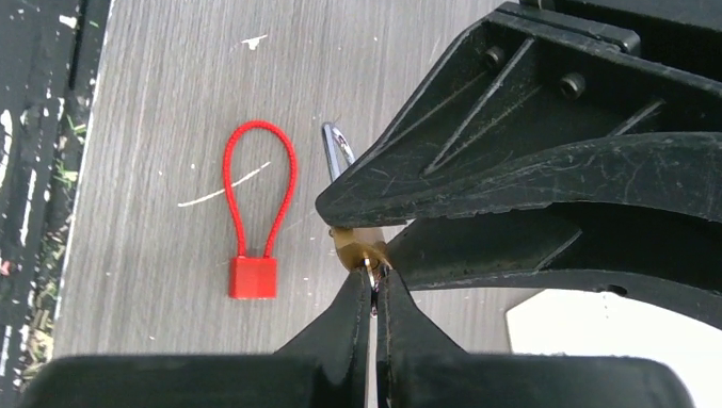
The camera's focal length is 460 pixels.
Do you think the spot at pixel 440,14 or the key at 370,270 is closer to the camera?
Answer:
The key at 370,270, I think.
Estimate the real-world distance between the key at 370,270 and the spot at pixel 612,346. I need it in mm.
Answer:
It comes to 629 mm.
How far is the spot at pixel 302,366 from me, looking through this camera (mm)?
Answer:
The depth is 38 mm.
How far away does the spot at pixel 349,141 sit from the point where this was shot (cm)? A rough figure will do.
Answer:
I'd estimate 43 cm.
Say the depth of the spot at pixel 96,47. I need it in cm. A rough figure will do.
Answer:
Close to 32 cm.
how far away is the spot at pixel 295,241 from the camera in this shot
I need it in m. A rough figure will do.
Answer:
0.39 m from the camera.
